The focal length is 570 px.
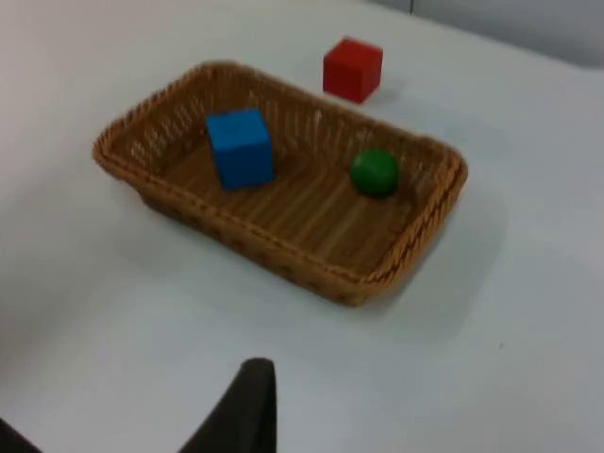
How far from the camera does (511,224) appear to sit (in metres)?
0.523

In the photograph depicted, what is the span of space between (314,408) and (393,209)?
19.8 centimetres

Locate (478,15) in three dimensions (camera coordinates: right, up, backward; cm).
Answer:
(22.9, 29.4, -75.0)

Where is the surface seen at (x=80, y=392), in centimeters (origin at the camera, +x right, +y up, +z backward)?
(-15.7, -10.7, -41.5)

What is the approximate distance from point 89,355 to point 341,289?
0.646ft

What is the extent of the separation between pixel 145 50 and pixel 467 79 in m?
0.388

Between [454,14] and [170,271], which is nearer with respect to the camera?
[170,271]

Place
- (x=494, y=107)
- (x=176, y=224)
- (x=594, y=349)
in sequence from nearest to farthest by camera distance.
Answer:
(x=594, y=349), (x=176, y=224), (x=494, y=107)

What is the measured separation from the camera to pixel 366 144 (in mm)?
536

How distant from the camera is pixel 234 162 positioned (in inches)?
20.07

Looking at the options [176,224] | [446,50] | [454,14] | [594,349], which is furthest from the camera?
[454,14]

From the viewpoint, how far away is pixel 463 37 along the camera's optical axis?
73.6cm

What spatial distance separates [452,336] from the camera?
445 mm

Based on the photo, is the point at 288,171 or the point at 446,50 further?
the point at 446,50

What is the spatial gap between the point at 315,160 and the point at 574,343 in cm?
27.7

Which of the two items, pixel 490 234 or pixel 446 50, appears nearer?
pixel 490 234

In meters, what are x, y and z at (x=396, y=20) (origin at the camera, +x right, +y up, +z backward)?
(0.126, 0.294, -0.763)

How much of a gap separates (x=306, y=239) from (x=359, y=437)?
17.2 centimetres

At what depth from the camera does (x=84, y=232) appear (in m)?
0.514

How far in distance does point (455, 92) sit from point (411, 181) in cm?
19.0

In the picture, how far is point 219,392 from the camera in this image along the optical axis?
0.415m

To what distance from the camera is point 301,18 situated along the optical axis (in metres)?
0.765

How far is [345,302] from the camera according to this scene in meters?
0.434
